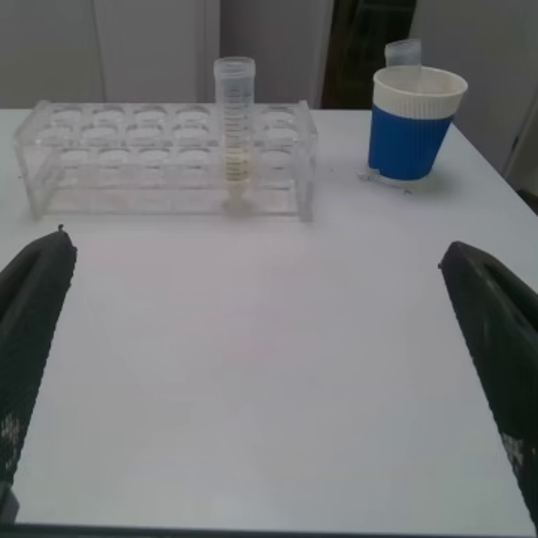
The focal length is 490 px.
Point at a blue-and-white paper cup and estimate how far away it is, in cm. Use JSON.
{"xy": [405, 157], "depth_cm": 43.6}
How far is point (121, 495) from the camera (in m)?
0.23
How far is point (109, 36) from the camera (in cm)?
124.1
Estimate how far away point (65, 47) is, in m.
1.29
